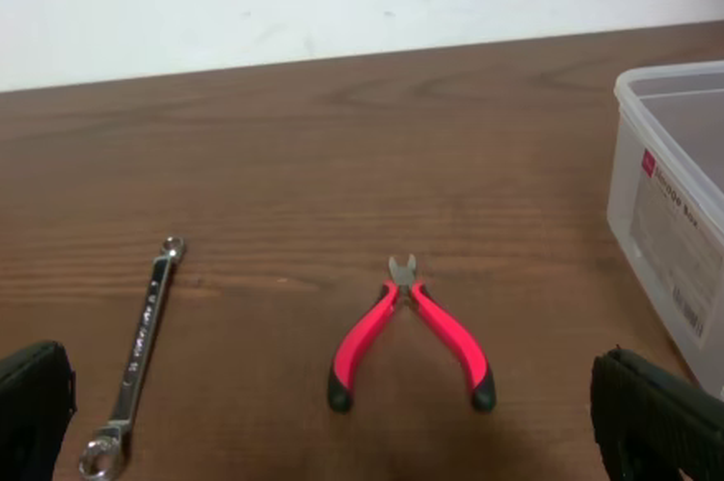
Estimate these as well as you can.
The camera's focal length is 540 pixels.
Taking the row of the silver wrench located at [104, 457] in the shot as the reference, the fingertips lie above it.
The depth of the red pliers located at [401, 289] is 12 inches.
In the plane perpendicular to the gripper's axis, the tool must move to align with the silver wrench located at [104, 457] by 4 inches left and 6 inches down.
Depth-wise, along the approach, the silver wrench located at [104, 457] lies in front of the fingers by 4 inches.
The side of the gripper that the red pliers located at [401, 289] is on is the right.
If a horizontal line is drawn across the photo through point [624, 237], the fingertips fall below it.
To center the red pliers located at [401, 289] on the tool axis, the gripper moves 2 inches right and 5 inches down.
